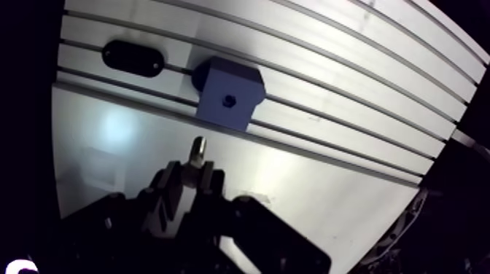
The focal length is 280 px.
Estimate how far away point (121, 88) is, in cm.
42.5
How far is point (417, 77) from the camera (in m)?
0.429
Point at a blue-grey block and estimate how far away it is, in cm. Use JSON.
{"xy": [228, 83], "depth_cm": 35.9}
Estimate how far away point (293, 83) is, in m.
0.434
